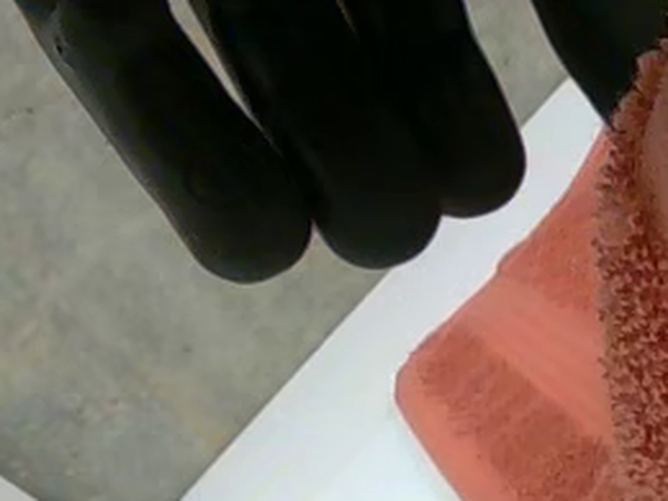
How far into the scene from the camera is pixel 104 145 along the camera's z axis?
1.869 ft

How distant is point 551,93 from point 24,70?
0.291m

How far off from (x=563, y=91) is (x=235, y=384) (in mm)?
259

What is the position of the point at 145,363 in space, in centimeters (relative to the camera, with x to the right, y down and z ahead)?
(-10.6, 6.5, 59.9)

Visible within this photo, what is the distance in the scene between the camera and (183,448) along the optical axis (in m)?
0.614

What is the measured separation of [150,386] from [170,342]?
0.094ft

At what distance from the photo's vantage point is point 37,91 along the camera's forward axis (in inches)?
22.03

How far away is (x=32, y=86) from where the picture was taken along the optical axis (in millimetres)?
558

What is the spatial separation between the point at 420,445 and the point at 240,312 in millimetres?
234

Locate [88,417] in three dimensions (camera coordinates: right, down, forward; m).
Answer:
(-0.138, 0.096, 0.603)

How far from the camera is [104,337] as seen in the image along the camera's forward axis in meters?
0.593

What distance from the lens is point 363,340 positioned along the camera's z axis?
21.56 inches

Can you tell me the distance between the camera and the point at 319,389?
54.8cm

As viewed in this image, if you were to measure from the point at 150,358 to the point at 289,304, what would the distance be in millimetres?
84

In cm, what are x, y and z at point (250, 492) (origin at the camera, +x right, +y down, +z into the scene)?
(-4.1, 12.2, 51.9)

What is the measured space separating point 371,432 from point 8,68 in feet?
0.905

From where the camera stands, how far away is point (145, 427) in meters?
0.608

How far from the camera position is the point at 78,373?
59.6cm
